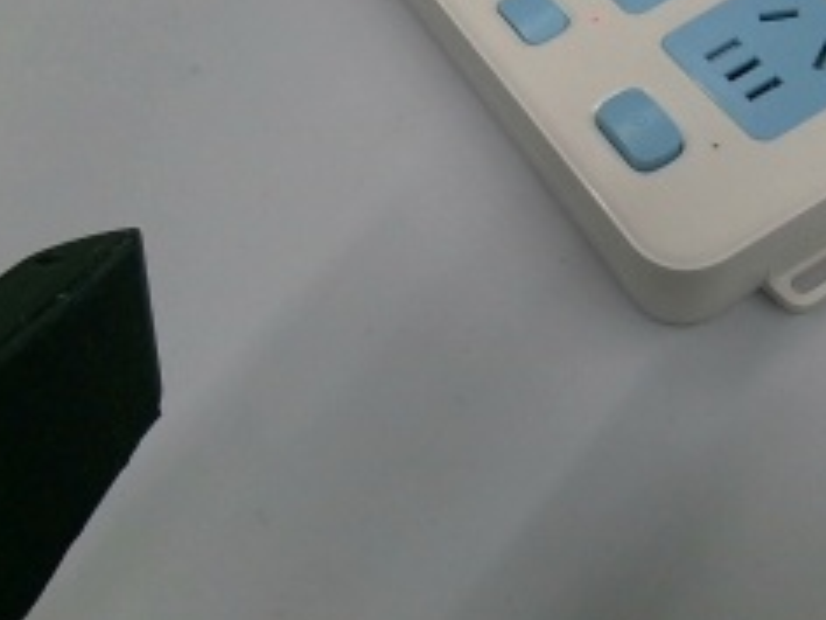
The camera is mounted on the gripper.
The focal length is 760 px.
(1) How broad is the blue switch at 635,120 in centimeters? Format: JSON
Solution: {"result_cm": 1.2}
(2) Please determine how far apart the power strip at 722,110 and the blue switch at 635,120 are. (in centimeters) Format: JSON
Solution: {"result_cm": 1.8}
